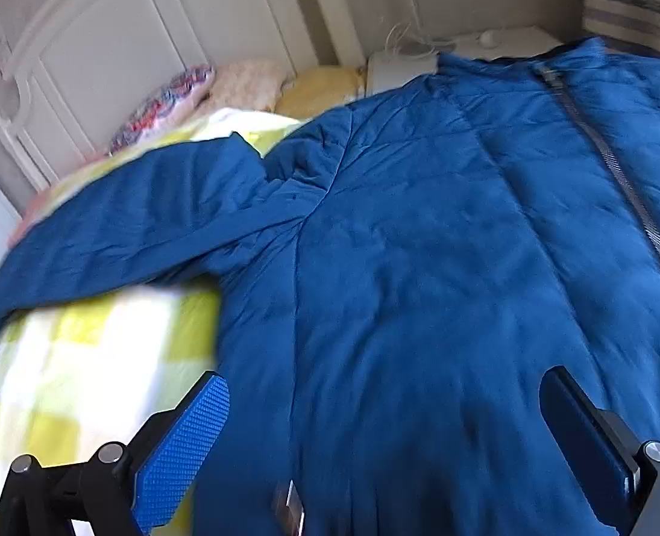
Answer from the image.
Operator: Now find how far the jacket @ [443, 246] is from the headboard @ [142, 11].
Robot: about 119.9 cm
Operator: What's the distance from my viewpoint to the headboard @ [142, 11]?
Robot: about 83.8 cm
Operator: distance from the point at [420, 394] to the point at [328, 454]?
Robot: about 5.1 cm
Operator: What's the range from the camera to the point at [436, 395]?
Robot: about 15.3 cm
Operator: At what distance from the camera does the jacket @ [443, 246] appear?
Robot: about 21.0 cm
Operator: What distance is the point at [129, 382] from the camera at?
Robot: about 23.2 cm
